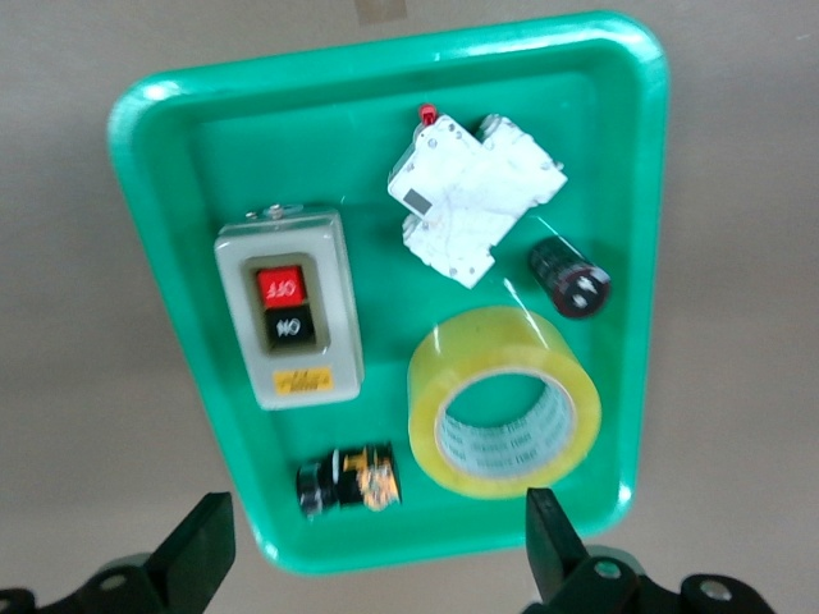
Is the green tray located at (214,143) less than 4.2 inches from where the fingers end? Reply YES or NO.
NO

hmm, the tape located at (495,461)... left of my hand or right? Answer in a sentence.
With the gripper as reference, the tape located at (495,461) sits to the right.

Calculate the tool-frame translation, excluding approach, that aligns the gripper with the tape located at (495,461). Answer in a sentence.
To line the gripper up with the tape located at (495,461) in its own frame, it should move 6.3 centimeters right and 4.7 centimeters down.

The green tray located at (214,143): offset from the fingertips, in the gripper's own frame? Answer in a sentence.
Using the gripper's own axes, the move from the fingertips to the green tray located at (214,143) is 9.4 centimeters left, 14.2 centimeters up and 10.6 centimeters forward.

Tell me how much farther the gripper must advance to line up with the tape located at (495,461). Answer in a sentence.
Depth-wise, along the approach, the tape located at (495,461) lies in front of the fingers by 15.1 centimeters.

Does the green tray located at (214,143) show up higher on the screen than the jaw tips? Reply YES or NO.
YES.

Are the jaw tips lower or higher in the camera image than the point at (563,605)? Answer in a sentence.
The jaw tips are higher in the camera image.

